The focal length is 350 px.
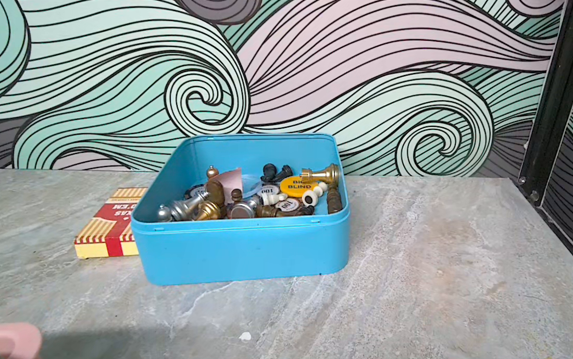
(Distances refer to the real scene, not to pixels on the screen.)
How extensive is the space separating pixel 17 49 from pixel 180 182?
0.279 m

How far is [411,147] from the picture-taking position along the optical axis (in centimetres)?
51.0

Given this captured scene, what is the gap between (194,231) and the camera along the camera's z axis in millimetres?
305

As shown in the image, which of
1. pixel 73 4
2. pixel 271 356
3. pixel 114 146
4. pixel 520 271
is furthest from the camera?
pixel 114 146

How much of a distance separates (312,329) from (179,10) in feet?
1.307

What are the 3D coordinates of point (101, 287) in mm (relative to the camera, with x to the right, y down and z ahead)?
(-150, 85, 333)

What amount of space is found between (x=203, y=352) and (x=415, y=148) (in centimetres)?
38.8

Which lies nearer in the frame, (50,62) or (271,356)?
(271,356)

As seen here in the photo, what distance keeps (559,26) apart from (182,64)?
508mm

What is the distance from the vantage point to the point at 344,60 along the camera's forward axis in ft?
1.558

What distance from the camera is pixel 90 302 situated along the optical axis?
320 mm

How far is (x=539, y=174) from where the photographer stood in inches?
18.11

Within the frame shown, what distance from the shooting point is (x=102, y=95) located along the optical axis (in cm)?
53.7

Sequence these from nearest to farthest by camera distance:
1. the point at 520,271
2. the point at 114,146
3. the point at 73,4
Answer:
1. the point at 520,271
2. the point at 73,4
3. the point at 114,146

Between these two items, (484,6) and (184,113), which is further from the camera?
(184,113)

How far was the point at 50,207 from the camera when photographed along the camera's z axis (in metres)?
0.447

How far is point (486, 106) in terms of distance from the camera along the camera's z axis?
18.58 inches

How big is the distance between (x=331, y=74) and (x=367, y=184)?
154 millimetres

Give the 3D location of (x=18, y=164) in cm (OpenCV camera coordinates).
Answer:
(-36.6, -2.0, 58.3)

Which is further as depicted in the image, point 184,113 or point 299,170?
point 184,113

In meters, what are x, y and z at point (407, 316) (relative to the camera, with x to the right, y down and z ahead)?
(0.098, 0.103, 0.267)

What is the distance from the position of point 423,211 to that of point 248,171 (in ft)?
0.761

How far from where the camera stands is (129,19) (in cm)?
49.1
